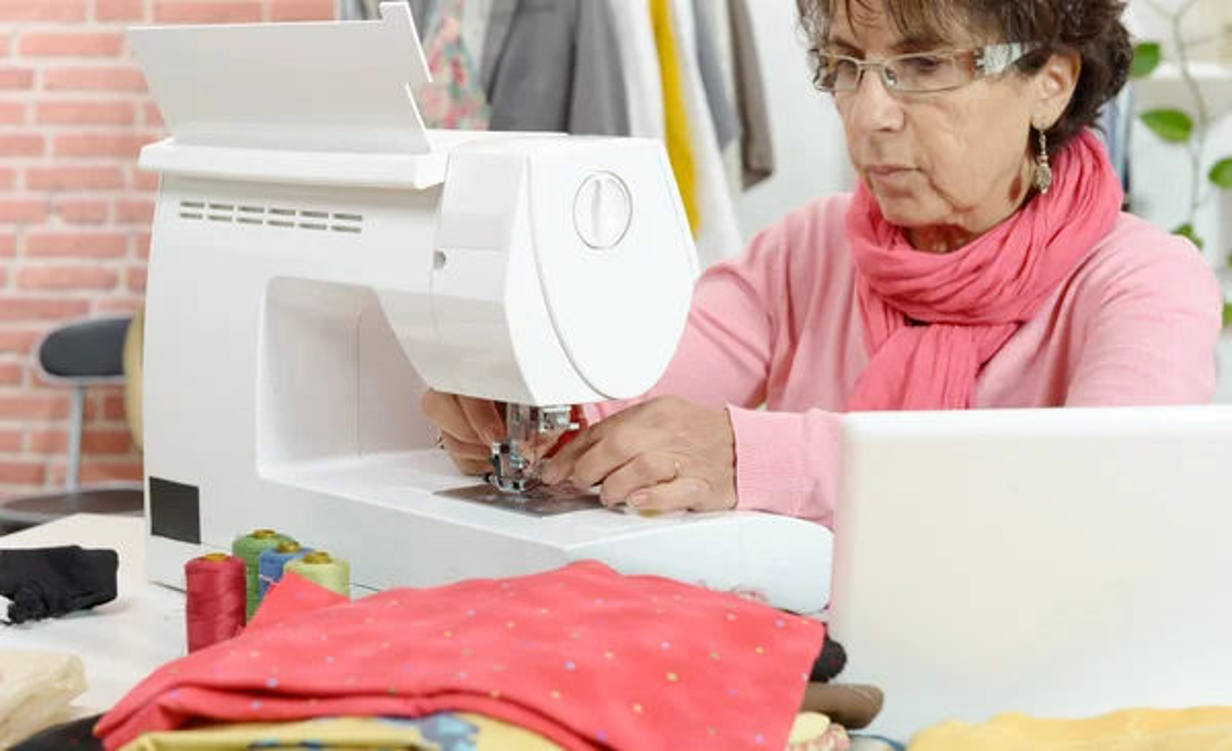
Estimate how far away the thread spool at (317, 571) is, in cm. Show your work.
Opposite edges: (284, 565), (350, 591)
Actual size ≈ 5.7 cm
Size in the image = √((350 − 284)² + (591 − 565)²) = 71 px
Focal length ≈ 1650 px
Distance = focal length × actual size ÷ size in the image = 1650 × 5.7 ÷ 71 = 132.5 cm
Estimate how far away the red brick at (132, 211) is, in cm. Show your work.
Opposite edges: (115, 211), (153, 212)
Actual size ≈ 8.3 cm
Size in the image = √((153 − 115)² + (212 − 211)²) = 38 px
Distance = focal length × actual size ÷ size in the image = 1650 × 8.3 ÷ 38 = 360.4 cm
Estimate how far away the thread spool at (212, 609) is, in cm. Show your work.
Opposite edges: (215, 553), (216, 644)
Actual size ≈ 7.7 cm
Size in the image = √((216 − 215)² + (644 − 553)²) = 91 px
Distance = focal length × actual size ÷ size in the image = 1650 × 7.7 ÷ 91 = 139.6 cm
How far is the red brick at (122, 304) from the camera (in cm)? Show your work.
Opposite edges: (97, 306), (144, 304)
Actual size ≈ 10.1 cm
Size in the image = √((144 − 97)² + (306 − 304)²) = 47 px
Distance = focal length × actual size ÷ size in the image = 1650 × 10.1 ÷ 47 = 354.6 cm
